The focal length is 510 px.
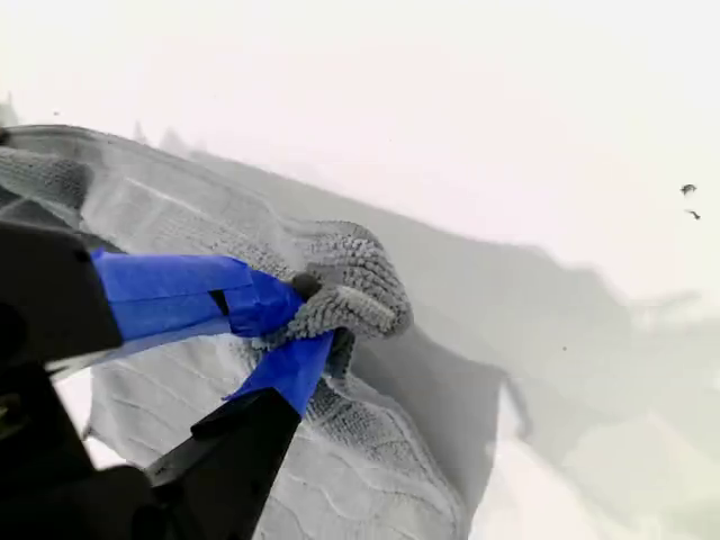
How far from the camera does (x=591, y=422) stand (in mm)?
185

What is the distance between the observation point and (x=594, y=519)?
18.8cm

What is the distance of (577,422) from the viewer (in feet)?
0.614

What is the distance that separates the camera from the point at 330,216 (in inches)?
8.86

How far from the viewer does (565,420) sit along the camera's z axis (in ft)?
0.621

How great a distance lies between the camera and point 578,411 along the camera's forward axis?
186 millimetres

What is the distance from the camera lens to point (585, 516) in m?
0.190
